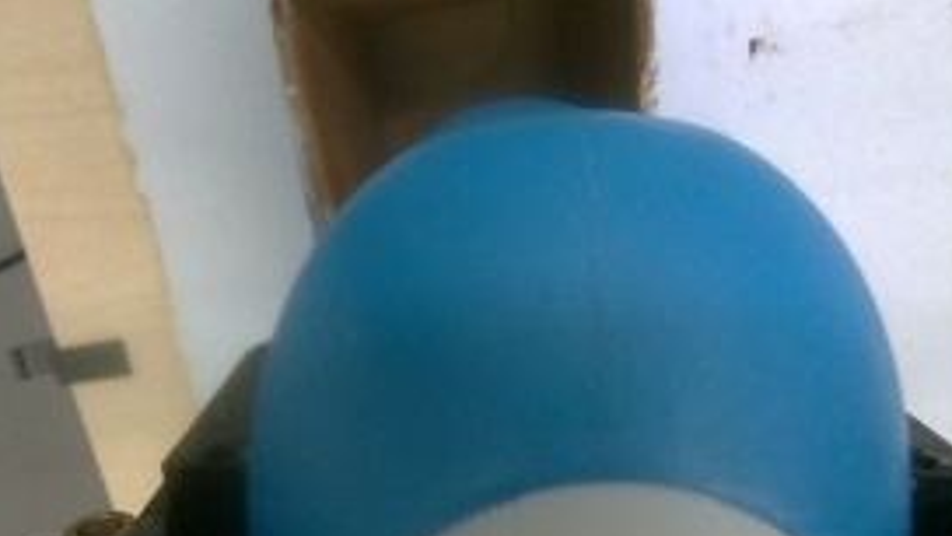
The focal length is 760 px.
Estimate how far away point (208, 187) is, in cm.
38.2
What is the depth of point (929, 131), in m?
0.358
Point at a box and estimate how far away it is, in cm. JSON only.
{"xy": [453, 54], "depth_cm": 34.8}
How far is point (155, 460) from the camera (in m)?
0.444
